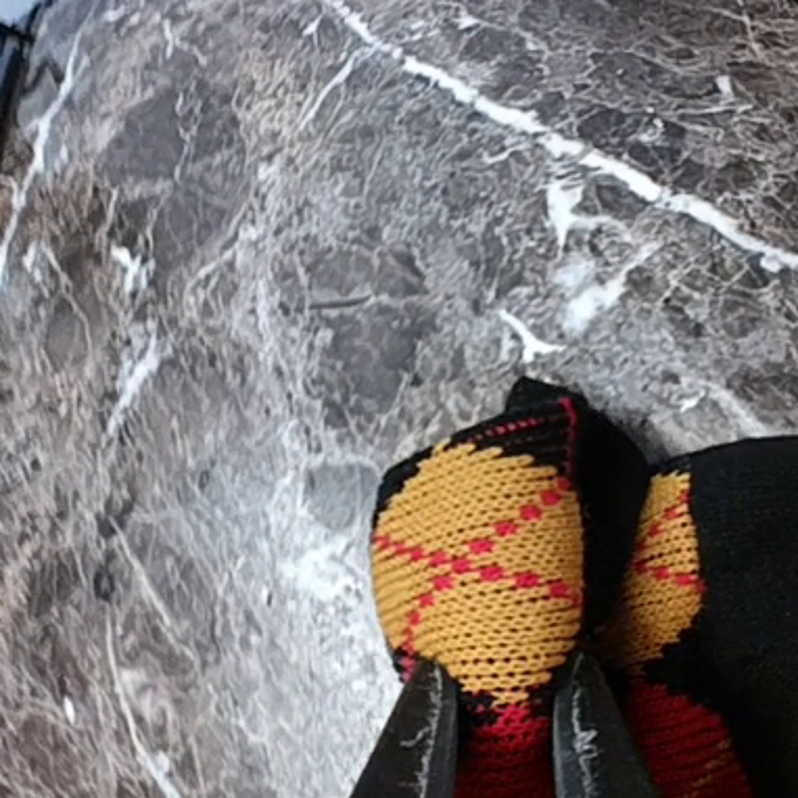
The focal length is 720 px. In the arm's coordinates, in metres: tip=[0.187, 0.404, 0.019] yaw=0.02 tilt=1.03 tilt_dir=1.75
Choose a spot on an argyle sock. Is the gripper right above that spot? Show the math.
Argyle sock: pixel (769, 644)
Spot straight below the gripper: (505, 689)
Gap right in the image ≈ 0.038 m
Gap up in the image ≈ 0.003 m
Image right, in the arm's axes = (cos(yaw), sin(yaw)) = (cos(0.02), sin(0.02)) = (1.000, 0.020)
Image up, in the arm's axes = (-sin(yaw), cos(yaw)) = (-0.020, 1.000)
Move = gap right × image right + gap up × image up = 0.038 × (1.000, 0.020) + 0.003 × (-0.020, 1.000) = (0.038, 0.004) m
Goal = tip + move = (0.187, 0.404) + (0.038, 0.004) = (0.225, 0.408) m
Distance to move = √(0.038² + 0.004²) = 0.038 m
Lined up (within 0.02 m)? 0.038 ≥ 0.02, so no
